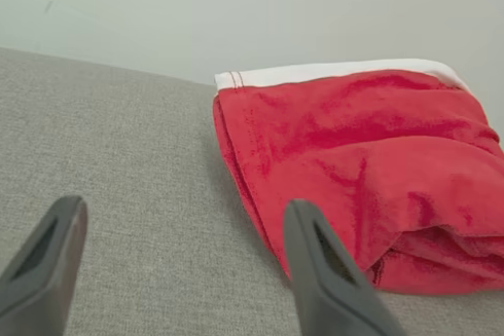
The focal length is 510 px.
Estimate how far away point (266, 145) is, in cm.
27.9
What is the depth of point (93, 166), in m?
0.290
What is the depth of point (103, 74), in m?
0.411
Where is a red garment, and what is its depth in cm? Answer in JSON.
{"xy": [371, 142], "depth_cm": 26.7}
